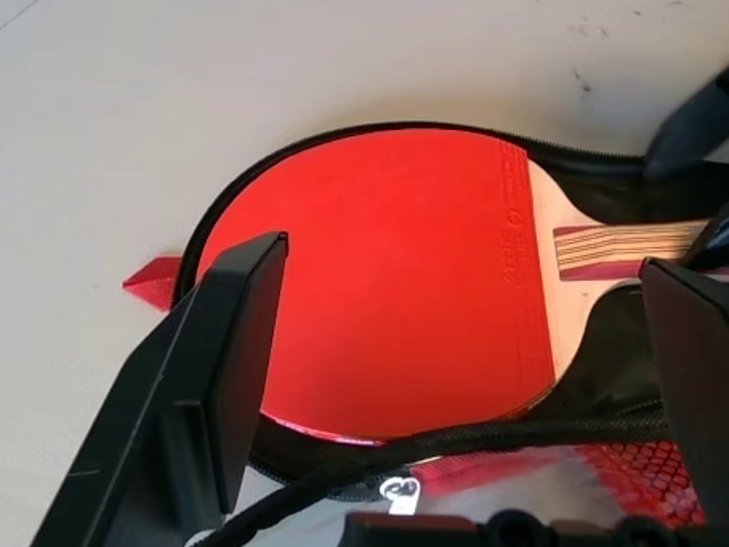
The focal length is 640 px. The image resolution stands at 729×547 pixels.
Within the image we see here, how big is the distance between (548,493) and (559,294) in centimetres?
7.5

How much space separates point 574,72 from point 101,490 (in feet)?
1.05

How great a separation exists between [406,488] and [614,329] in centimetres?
9.9

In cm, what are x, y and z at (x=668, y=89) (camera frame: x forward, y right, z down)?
(31.4, 15.9, -9.6)

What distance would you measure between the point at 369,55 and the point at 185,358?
0.30 metres

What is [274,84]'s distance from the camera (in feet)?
1.16

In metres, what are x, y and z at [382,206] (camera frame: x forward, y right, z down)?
(0.281, 0.008, -0.030)

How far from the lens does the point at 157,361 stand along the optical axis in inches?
3.45

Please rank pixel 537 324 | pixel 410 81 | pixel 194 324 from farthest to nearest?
pixel 410 81, pixel 537 324, pixel 194 324

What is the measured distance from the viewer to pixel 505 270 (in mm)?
257

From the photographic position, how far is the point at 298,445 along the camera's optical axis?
240 millimetres

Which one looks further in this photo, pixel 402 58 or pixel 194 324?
pixel 402 58

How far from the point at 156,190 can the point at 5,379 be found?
0.11 m

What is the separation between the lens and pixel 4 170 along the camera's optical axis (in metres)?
0.35

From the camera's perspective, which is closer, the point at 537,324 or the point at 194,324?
the point at 194,324

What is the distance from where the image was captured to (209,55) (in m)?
0.38

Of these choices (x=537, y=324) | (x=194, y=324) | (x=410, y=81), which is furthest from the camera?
(x=410, y=81)

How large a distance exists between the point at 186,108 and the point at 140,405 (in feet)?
0.99

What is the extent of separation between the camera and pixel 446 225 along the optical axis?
271 mm

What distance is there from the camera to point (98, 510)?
0.224ft

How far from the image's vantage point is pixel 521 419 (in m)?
0.22

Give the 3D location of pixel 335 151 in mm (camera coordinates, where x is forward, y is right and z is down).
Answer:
(299, -13, -58)

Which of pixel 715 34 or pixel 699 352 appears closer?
pixel 699 352
